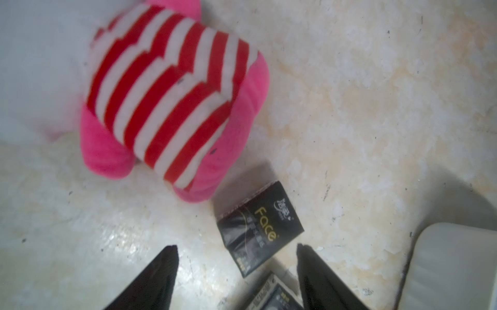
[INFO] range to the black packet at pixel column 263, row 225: 5.4 in
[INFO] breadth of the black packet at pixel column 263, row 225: 2.4 in
